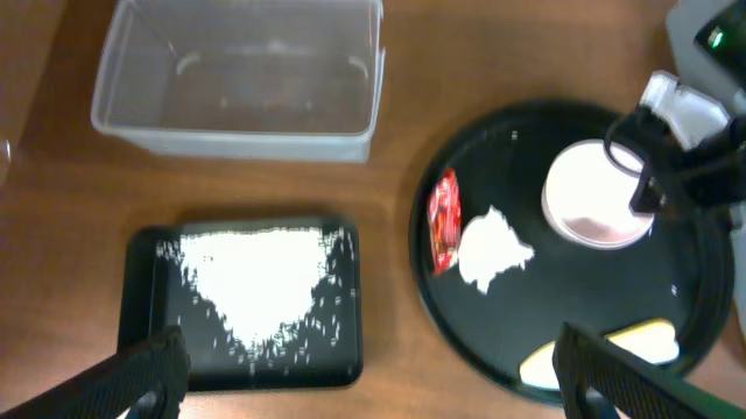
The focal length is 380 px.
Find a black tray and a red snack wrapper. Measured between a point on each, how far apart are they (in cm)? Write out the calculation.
Black tray: pixel (315, 361), depth ≈ 43.0 cm
Red snack wrapper: pixel (444, 204), depth ≈ 43.3 cm
Gap in the image plane ≈ 23.2 cm
Depth gap = 43.3 - 43.0 = 0.3 cm
Straight-line distance = √(gap in the image plane² + depth gap²) = √(23.2² + 0.3²) = 23.2 cm
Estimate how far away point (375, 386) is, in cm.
42.4
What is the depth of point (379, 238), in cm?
46.4
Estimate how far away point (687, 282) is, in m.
0.43
